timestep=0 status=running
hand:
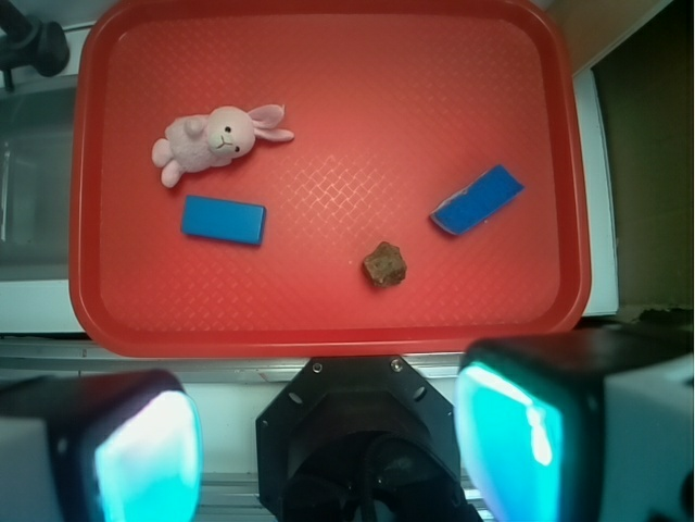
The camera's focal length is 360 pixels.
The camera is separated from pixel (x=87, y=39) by 27.2 centimeters.
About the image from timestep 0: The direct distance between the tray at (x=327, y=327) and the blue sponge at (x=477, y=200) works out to 15.4 centimeters.
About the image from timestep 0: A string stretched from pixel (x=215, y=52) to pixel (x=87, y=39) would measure 10.7 centimeters.
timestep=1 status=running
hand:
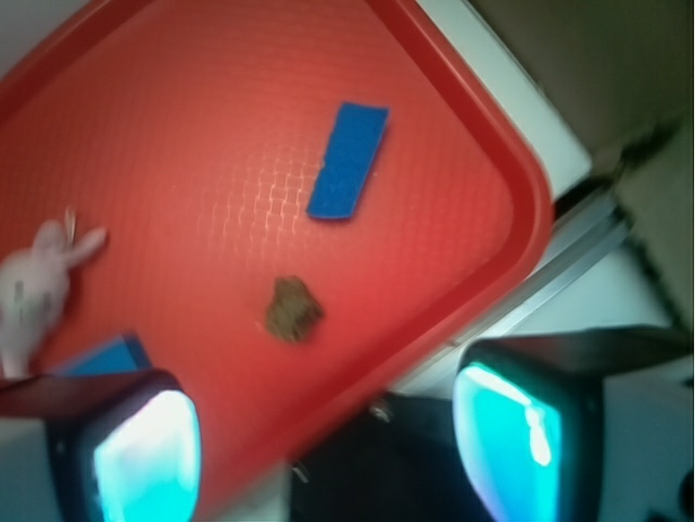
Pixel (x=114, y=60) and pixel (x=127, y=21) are 2.9 centimeters apart.
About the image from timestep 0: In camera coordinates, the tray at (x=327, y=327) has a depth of 28.2 centimeters.
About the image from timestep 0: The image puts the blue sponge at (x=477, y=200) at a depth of 27.7 centimeters.
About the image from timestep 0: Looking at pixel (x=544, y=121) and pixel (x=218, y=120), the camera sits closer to pixel (x=218, y=120).
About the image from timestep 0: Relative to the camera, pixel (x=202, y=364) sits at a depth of 28.4 centimeters.
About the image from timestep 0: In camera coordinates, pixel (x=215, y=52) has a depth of 28.9 centimeters.
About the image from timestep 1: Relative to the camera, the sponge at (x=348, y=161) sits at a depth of 21.0 centimeters.
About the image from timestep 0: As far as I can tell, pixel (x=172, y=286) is 28.1 centimeters from the camera.
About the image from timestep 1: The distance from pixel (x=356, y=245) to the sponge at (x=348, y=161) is 5.0 centimeters.
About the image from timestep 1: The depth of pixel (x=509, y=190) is 21.9 centimeters.
